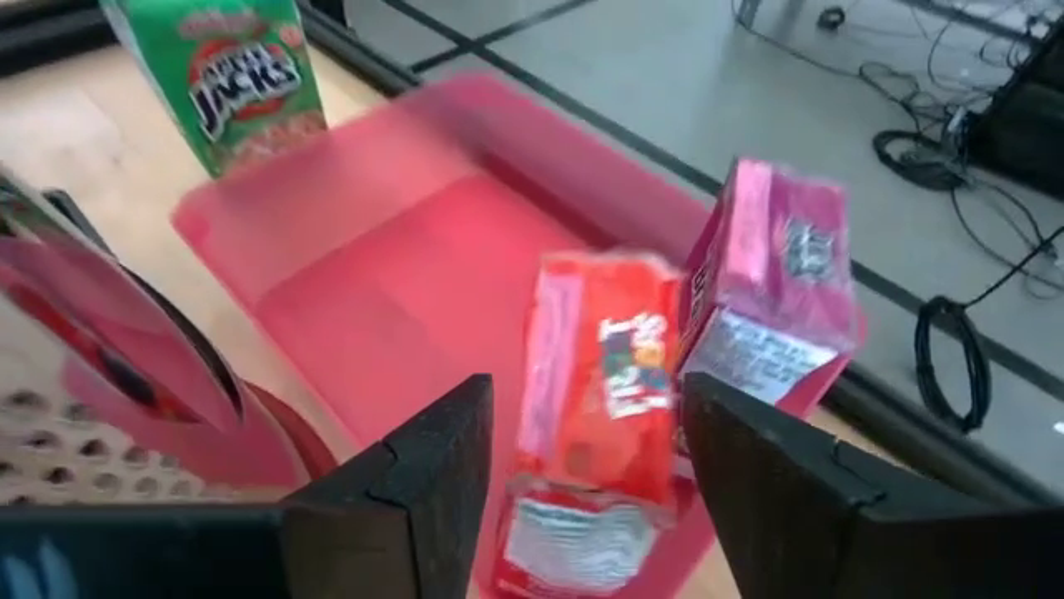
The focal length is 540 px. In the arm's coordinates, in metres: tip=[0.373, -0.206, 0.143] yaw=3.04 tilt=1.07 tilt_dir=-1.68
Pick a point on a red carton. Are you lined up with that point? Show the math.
Red carton: at (594, 415)
Spot straight below the gripper: (580, 431)
Error right in the picture: about 0.004 m
Error up in the picture: about 0.003 m
Picture right, in the arm's axes = (cos(yaw), sin(yaw)) = (cos(3.04), sin(3.04)) = (-0.995, 0.101)
Picture up, in the arm's axes = (-sin(yaw), cos(yaw)) = (-0.101, -0.995)
Move = error right * picture right + error up * picture up = 0.004 * (-0.995, 0.101) + 0.003 * (-0.101, -0.995) = (-0.004, -0.003) m
Goal = tip + move = (0.373, -0.206) + (-0.004, -0.003) = (0.369, -0.209) m
Distance to move = sqrt((-0.004)^2 + (-0.003)^2) = 0.005 m
Lined up (within 0.02 m)? 0.005 < 0.02, so yes
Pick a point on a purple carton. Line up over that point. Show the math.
Purple carton: at (768, 285)
Spot straight below the gripper: (580, 431)
Error right in the picture: about 0.055 m
Error up in the picture: about 0.045 m
Picture right, in the arm's axes = (cos(yaw), sin(yaw)) = (cos(3.04), sin(3.04)) = (-0.995, 0.101)
Picture up, in the arm's axes = (-sin(yaw), cos(yaw)) = (-0.101, -0.995)
Move = error right * picture right + error up * picture up = 0.055 * (-0.995, 0.101) + 0.045 * (-0.101, -0.995) = (-0.059, -0.039) m
Goal = tip + move = (0.373, -0.206) + (-0.059, -0.039) = (0.314, -0.245) m
Distance to move = sqrt((-0.059)^2 + (-0.039)^2) = 0.071 m
Lined up before moving (within 0.02 m)? 0.071 >= 0.02, so no
